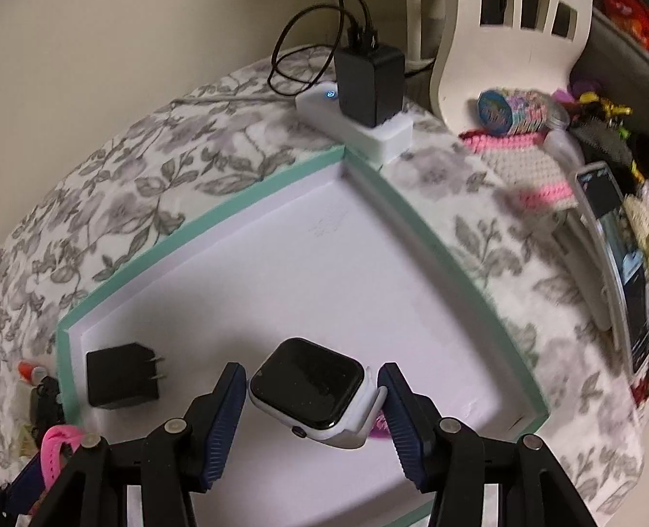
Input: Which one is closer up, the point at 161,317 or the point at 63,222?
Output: point at 161,317
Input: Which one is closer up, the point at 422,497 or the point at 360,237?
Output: point at 422,497
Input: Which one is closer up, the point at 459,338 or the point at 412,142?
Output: point at 459,338
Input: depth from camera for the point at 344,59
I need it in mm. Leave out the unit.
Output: 183
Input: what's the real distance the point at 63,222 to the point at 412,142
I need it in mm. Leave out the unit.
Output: 433
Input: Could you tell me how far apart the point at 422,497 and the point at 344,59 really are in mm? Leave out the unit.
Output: 294
